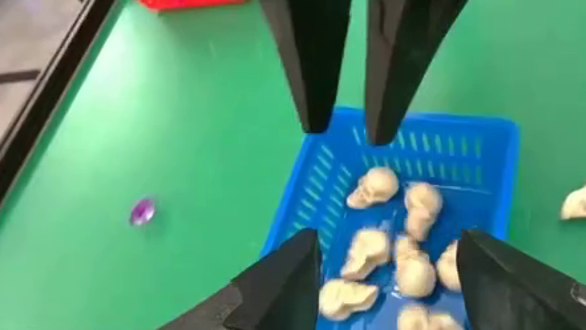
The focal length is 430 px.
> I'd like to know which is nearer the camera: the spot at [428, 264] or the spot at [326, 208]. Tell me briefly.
the spot at [428, 264]
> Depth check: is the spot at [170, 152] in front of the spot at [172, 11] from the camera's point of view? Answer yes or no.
yes
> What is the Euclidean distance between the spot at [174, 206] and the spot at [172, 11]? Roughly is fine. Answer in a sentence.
My estimate is 241 mm.
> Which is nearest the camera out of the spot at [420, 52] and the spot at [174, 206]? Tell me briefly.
Should be the spot at [420, 52].
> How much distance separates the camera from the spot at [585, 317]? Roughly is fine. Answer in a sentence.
That's 56 mm.
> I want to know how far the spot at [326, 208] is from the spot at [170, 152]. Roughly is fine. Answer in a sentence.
I'd say 174 mm.
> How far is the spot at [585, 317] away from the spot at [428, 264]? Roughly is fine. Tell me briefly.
Straight line: 171 mm.
